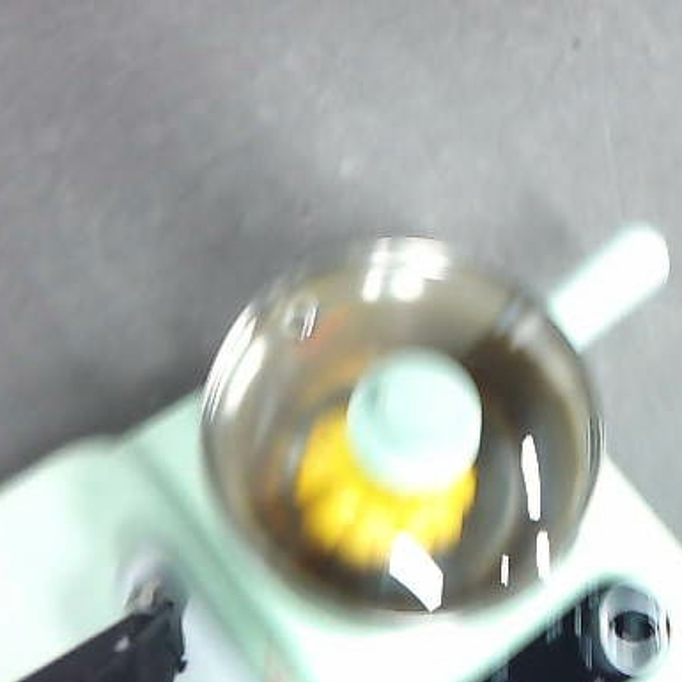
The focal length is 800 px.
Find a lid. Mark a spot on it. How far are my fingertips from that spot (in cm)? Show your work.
Where the fingertips would meet: pixel (453, 619), depth: about 12.3 cm
Lid: pixel (401, 424), depth: about 27.4 cm
Ahead = object depth - fingertip depth = 27.4 - 12.3 = 15.1 cm
Right of the fingertips: about -1.7 cm
Down from the fingertips: about -3.0 cm
Total distance = sqrt(ahead^2 + right^2 + down^2) = sqrt(15.1^2 + (-1.7)^2 + (-3.0)^2) = 15.5 cm
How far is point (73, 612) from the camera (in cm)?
33.3
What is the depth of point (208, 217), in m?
0.484
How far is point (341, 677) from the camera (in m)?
0.367
